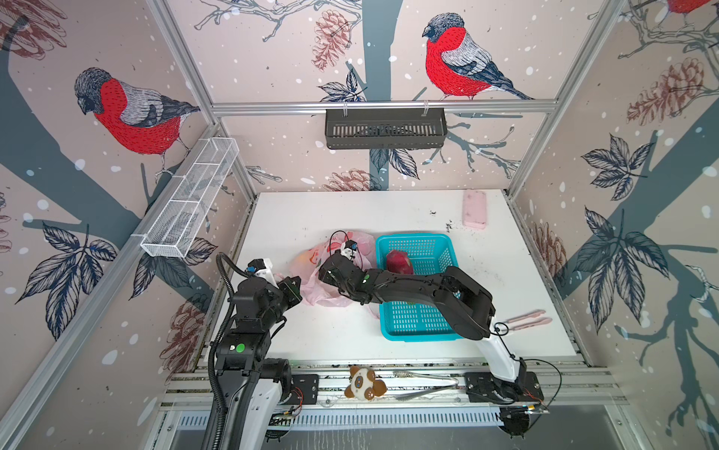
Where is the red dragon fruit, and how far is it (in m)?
(397, 261), 0.918 m
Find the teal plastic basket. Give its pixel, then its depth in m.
(402, 320), 0.871 m
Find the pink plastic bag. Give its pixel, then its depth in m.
(304, 266), 0.932 m
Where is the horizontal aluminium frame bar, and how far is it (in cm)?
(216, 107), 96.3 cm
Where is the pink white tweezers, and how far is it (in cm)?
(527, 316), 85.9 cm
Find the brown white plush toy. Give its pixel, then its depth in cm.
(364, 384), 73.1 cm
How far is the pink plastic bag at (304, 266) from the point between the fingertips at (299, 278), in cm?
17.4
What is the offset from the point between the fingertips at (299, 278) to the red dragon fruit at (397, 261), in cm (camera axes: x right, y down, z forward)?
29.3, -1.8, 15.9
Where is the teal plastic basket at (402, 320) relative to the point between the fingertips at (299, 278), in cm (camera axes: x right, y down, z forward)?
30.4, 16.1, 11.2
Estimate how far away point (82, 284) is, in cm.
54.7
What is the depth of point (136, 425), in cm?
65.7
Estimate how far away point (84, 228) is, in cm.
55.7
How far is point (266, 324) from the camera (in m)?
0.58
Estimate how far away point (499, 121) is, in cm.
103.2
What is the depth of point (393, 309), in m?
0.90
